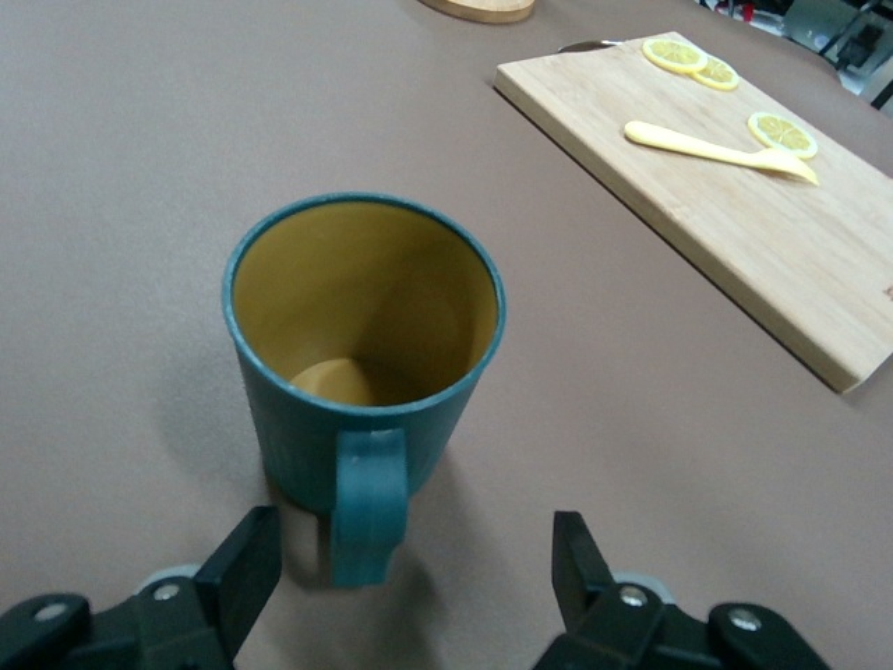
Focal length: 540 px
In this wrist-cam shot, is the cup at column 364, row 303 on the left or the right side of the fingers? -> Left.
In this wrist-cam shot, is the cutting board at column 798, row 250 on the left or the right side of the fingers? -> Right.
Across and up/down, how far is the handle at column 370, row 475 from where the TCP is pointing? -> 1.0cm left, 3.1cm up.
